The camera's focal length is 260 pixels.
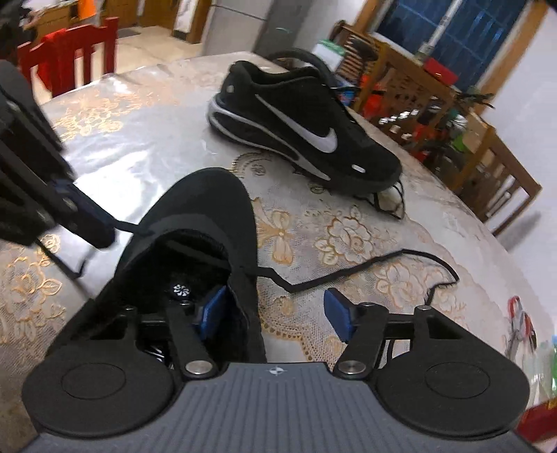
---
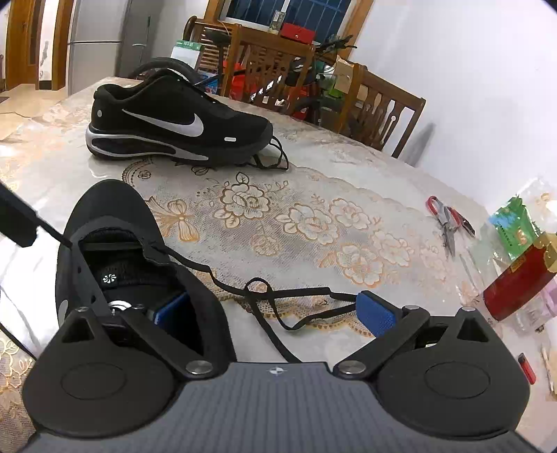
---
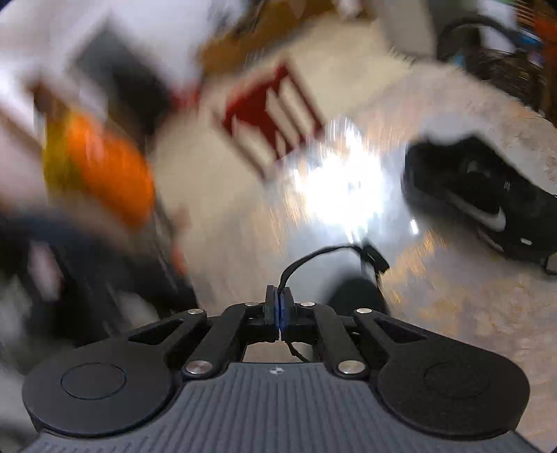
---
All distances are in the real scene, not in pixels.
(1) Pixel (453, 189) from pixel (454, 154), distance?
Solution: approximately 4.3 cm
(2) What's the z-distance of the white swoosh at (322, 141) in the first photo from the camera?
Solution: approximately 30.7 cm
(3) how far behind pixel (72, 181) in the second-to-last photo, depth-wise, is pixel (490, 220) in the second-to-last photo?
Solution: approximately 37.6 cm
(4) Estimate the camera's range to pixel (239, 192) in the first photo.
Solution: approximately 20.6 cm
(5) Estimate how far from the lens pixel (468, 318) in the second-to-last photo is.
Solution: approximately 7.1 cm
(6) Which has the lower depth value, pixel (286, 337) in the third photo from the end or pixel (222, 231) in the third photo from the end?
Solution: pixel (222, 231) in the third photo from the end
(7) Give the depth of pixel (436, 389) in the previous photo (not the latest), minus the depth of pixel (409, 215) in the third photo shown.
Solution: -30.8 cm
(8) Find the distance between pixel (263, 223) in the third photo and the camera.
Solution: approximately 48.4 cm
